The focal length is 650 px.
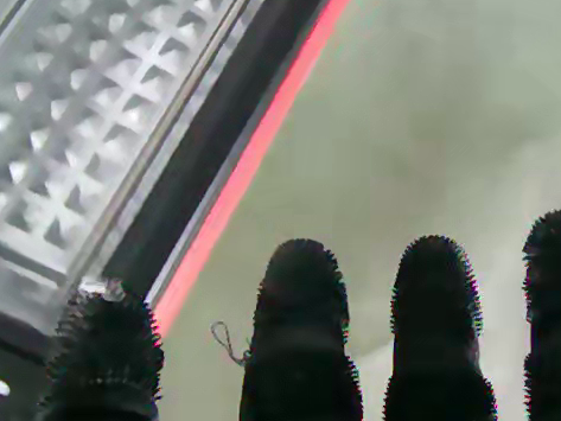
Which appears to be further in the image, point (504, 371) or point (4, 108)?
point (504, 371)

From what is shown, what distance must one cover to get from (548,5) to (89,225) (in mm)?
612

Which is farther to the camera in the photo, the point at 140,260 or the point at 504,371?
the point at 504,371

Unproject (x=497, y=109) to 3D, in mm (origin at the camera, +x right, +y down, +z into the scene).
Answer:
(244, -114, 701)

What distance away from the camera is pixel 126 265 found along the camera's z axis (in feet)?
0.736

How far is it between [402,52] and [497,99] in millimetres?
120

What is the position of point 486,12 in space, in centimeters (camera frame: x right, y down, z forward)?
(24.4, -23.7, 73.8)

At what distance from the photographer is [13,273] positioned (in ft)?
1.298

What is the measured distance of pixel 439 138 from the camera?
2.251ft

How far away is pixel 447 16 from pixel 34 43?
18.88 inches

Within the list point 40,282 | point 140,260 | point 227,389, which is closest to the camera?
point 140,260

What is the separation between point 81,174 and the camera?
408 mm

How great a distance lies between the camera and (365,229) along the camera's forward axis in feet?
2.129

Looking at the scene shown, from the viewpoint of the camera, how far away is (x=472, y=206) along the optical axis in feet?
2.177

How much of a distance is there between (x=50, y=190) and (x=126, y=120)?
0.187 feet

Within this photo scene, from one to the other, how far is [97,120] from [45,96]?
1.21 inches

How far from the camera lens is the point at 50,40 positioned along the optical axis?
412 mm

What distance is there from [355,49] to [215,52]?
0.332m

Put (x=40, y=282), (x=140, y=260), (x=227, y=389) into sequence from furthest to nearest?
1. (x=227, y=389)
2. (x=40, y=282)
3. (x=140, y=260)

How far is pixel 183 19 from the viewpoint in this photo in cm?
41.9

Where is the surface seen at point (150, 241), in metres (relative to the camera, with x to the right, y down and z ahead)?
(-0.040, 0.010, 0.226)

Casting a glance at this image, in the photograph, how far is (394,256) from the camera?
0.642 metres
